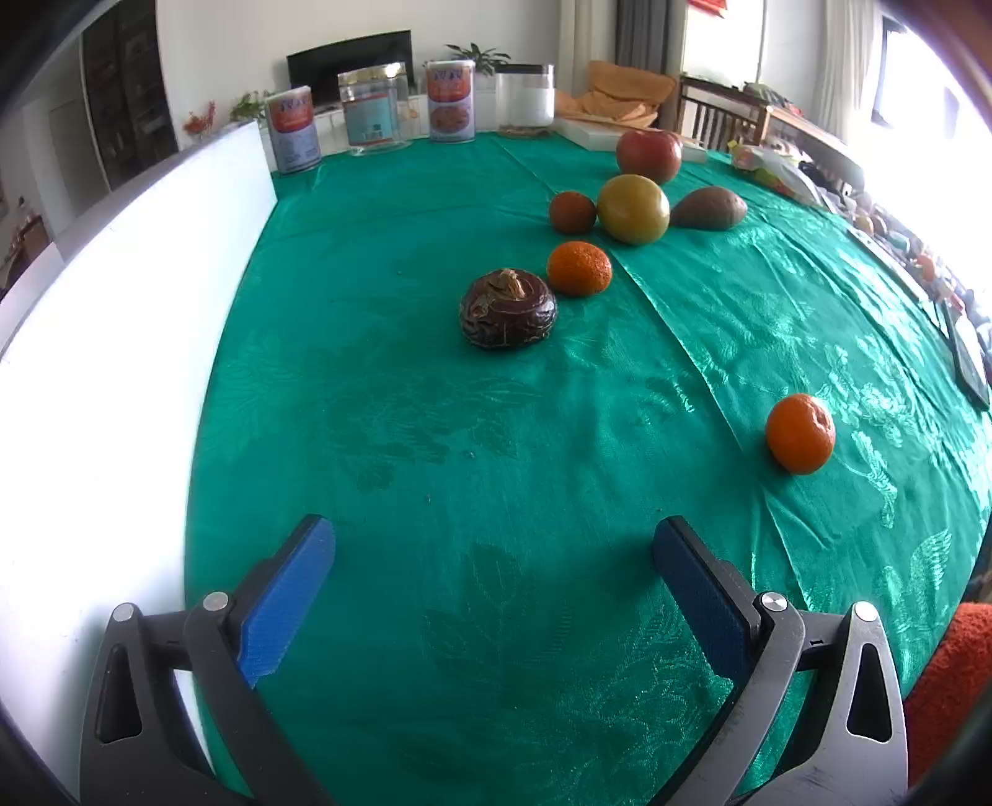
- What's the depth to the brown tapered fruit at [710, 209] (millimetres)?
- Around 238 mm.
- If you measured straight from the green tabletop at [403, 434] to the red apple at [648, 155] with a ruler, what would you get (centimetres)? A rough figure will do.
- Around 35 cm.
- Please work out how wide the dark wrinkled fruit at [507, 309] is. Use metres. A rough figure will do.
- Around 0.04 m.
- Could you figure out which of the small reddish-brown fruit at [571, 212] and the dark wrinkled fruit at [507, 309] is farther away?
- The small reddish-brown fruit.
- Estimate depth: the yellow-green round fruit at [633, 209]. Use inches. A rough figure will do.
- Around 8 in.
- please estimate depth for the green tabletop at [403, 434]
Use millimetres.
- Around 138 mm.
